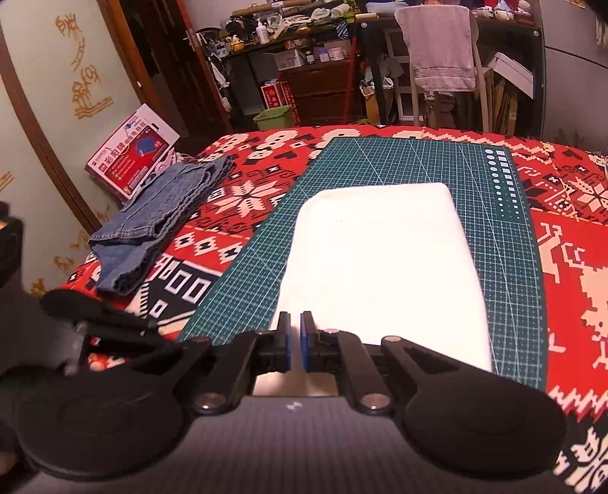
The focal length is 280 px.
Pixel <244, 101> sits 220.8 cm from the camera.
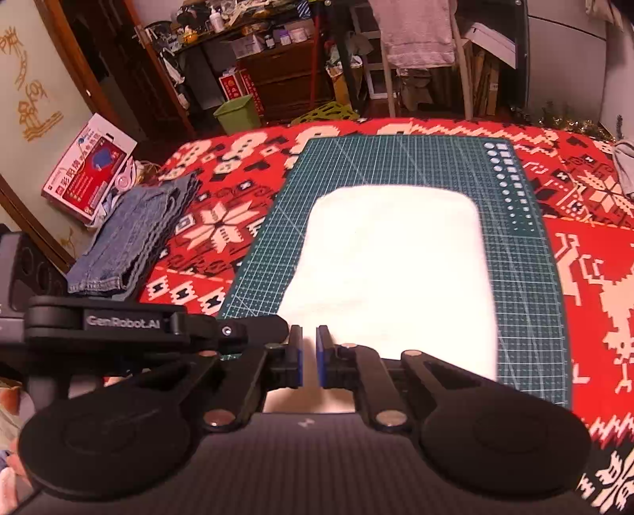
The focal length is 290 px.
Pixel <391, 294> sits 17.4 cm from the camera.
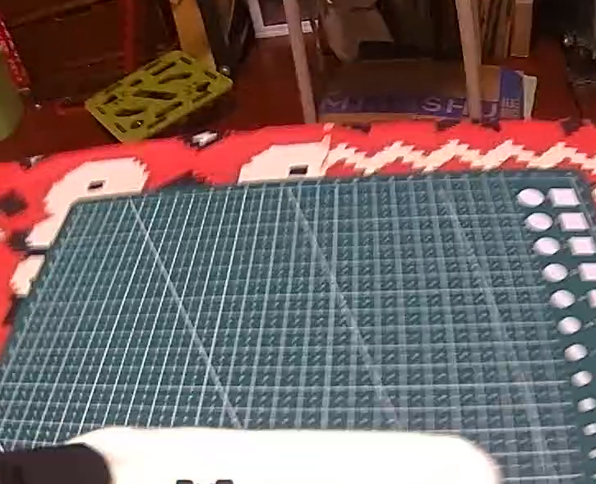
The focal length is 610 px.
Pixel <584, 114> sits 124.0 cm from the camera.
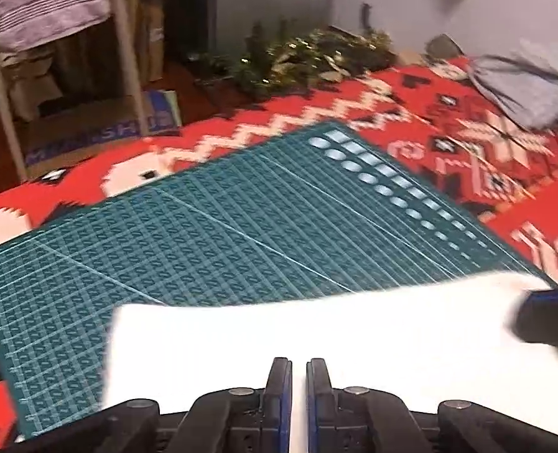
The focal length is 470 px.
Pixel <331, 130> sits 37.6 cm from the camera.
